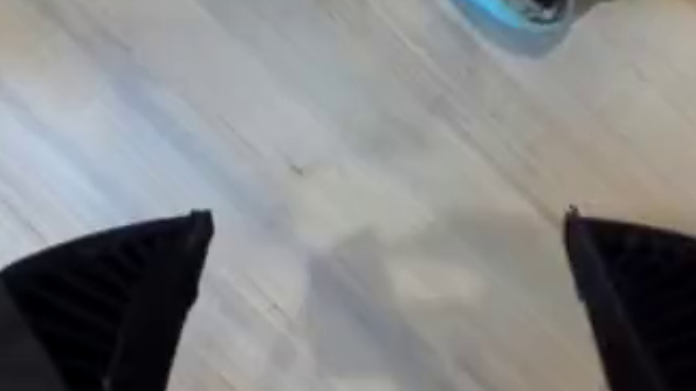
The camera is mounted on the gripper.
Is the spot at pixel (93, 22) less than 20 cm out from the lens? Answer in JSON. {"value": false}
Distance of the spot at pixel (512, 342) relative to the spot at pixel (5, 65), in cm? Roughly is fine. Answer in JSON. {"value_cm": 32}
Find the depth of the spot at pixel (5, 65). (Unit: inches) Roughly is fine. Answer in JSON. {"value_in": 18}
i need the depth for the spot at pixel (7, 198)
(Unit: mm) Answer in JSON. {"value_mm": 456}
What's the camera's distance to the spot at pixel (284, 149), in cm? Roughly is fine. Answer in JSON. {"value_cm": 44}
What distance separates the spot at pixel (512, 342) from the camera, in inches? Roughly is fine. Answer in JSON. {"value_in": 17}
